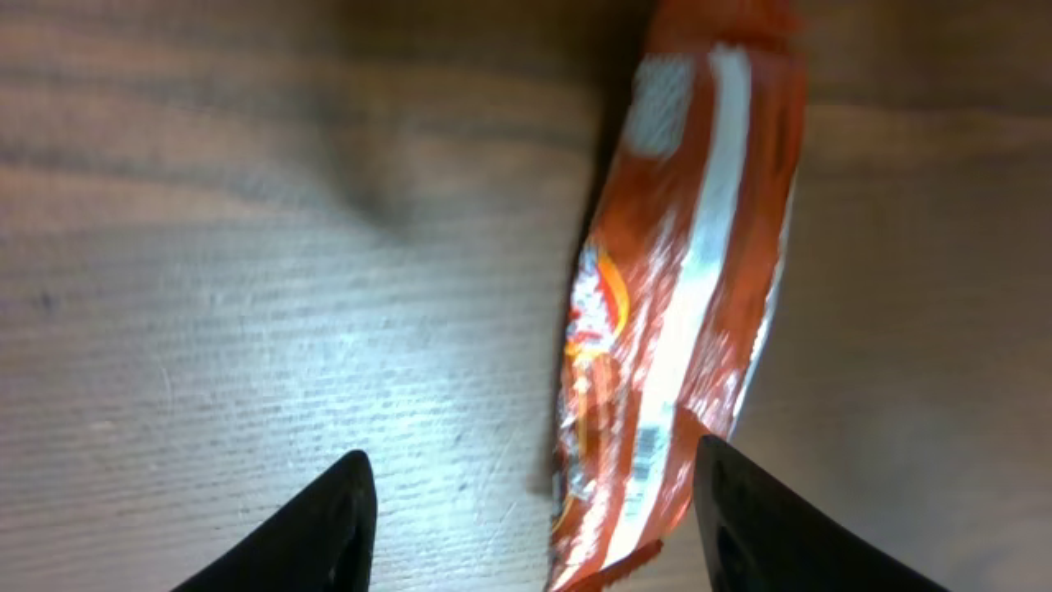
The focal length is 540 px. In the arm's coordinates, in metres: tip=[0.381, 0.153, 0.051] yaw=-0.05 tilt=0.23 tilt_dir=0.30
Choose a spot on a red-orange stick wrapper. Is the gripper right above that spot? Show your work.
Red-orange stick wrapper: pixel (681, 254)
Where the gripper would land: (475, 343)
Error right in the picture: about 0.045 m
Error up in the picture: about 0.031 m
Picture right, in the arm's axes = (cos(yaw), sin(yaw)) = (cos(-0.05), sin(-0.05)) = (0.999, -0.050)
Picture up, in the arm's axes = (-sin(yaw), cos(yaw)) = (0.050, 0.999)
Move = error right * picture right + error up * picture up = 0.045 * (0.999, -0.050) + 0.031 * (0.050, 0.999) = (0.047, 0.029) m
New position = tip + move = (0.381, 0.153) + (0.047, 0.029) = (0.428, 0.182) m
Length of the move = sqrt(0.047^2 + 0.029^2) = 0.055 m
Lined up (within 0.02 m)? 0.055 >= 0.02, so no
